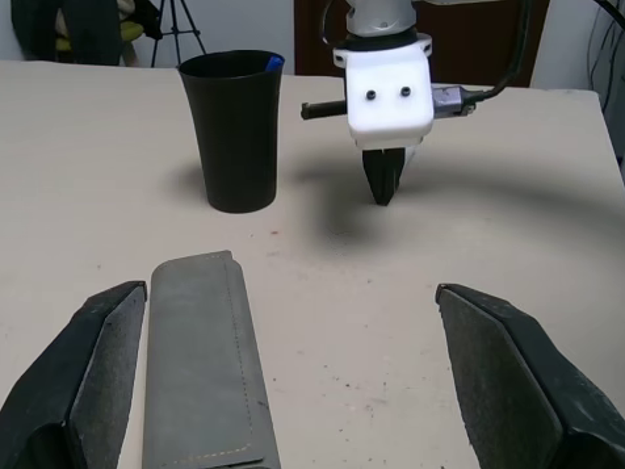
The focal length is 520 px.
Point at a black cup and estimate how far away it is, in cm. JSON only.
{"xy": [231, 87], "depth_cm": 35.7}
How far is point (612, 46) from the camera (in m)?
1.704
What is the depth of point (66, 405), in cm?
7.7
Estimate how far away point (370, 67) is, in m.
0.305
